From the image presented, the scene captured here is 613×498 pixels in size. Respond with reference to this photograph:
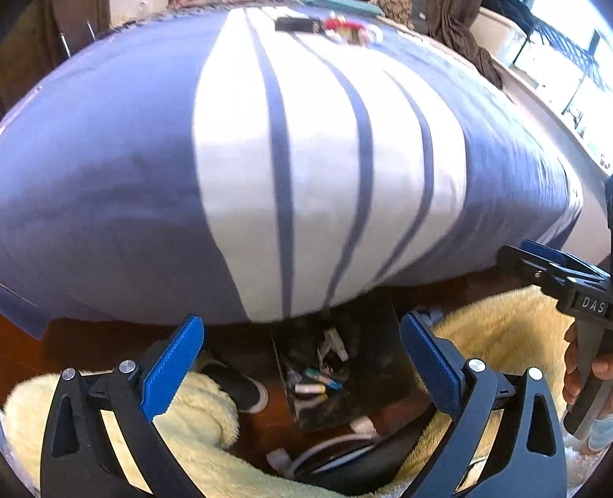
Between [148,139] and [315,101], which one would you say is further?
[315,101]

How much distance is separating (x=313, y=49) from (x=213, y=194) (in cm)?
20.3

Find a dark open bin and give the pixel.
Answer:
(376, 371)

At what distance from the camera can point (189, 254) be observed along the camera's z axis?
155 mm

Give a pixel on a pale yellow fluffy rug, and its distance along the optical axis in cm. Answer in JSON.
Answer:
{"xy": [500, 331], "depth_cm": 27.1}

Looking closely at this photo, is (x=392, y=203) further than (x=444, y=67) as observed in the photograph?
No

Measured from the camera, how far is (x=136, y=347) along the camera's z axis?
1.412 ft

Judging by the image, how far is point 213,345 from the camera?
0.470 m

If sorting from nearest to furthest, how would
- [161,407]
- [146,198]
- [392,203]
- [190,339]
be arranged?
1. [161,407]
2. [190,339]
3. [146,198]
4. [392,203]

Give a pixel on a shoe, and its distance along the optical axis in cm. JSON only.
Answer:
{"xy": [240, 383], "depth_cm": 42.5}

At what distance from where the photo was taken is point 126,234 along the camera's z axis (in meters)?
0.126

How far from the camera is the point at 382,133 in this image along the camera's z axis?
13.9cm

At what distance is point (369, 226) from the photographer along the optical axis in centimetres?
17.6

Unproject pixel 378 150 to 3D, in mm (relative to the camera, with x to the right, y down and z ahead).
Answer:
(46, -62, 142)

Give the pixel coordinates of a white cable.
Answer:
[320,446]

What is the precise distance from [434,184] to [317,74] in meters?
0.120

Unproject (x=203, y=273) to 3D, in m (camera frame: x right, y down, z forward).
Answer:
(-0.081, 0.020, 0.181)

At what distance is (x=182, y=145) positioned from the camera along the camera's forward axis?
114mm

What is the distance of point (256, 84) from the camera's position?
13.1 centimetres

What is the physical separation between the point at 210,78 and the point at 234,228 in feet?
0.369

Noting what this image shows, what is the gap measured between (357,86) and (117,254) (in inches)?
8.15
